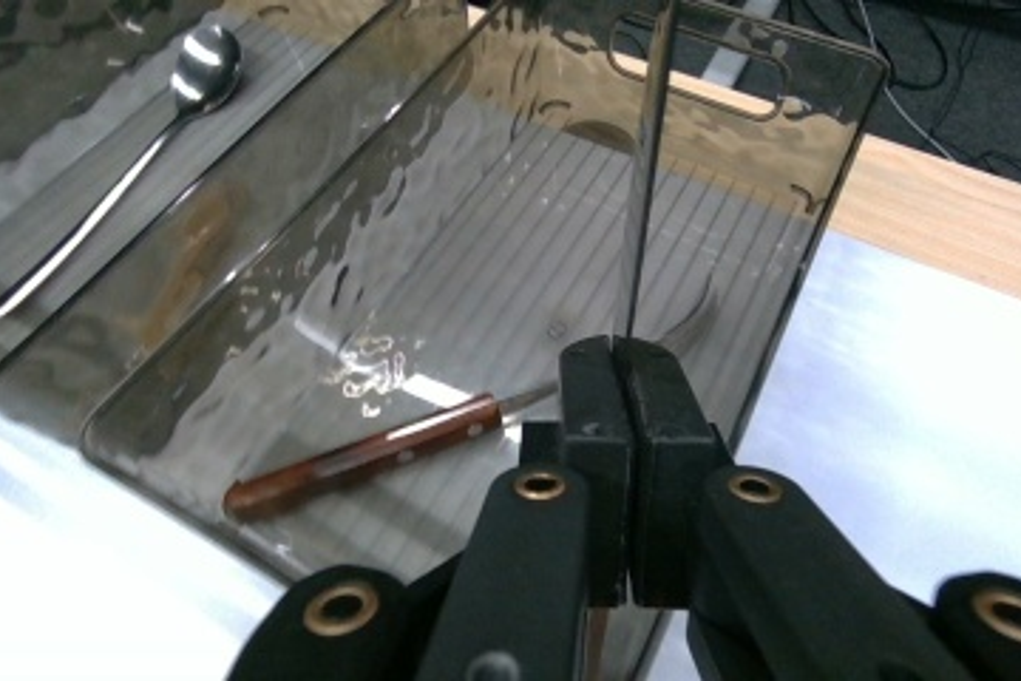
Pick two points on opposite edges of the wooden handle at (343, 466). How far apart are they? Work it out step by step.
Actual span: about 10.5 cm
Endpoints: (224, 509), (496, 411)
Span in the image = sqrt((496 - 224)^2 + (509 - 411)^2) = 289 px
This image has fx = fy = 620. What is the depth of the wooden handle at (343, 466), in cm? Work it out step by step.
Depth = focal length * actual span / span in the image = 620 * 10.5 / 289 = 22.5 cm
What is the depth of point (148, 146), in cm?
31.7
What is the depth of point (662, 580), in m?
0.08
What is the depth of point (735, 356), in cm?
25.2
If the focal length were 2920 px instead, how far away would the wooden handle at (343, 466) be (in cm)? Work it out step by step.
Depth = focal length * actual span / span in the image = 2920 * 10.5 / 289 = 106.1 cm
